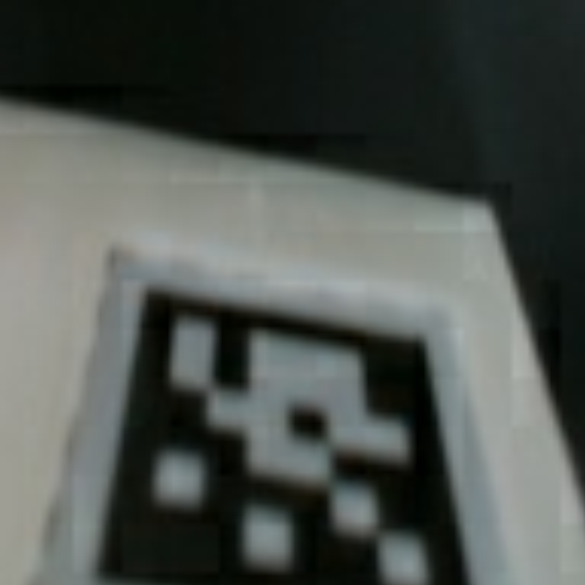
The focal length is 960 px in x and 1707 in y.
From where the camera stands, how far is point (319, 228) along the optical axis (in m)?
0.074

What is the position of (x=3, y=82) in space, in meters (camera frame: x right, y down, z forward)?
(-0.024, -0.010, 0.081)

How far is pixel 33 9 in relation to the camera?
0.260 ft

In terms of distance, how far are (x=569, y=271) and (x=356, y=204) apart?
21mm

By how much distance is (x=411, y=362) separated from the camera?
0.066 meters

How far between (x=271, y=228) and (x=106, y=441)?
0.83 inches

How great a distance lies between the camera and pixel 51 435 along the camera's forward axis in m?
0.055

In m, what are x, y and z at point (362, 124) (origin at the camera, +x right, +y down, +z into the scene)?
(0.006, -0.008, 0.082)

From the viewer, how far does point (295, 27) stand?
0.080 meters

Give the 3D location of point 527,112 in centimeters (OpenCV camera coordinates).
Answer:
(2.0, -0.9, 8.1)

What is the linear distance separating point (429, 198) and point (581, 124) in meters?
0.014

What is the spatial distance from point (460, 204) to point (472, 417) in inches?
0.80

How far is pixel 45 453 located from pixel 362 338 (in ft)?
0.073

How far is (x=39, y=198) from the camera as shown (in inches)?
2.74

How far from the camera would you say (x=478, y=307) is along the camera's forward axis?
0.234 feet

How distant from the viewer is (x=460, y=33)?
80 millimetres

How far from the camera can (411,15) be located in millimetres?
79

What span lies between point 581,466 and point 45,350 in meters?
0.052
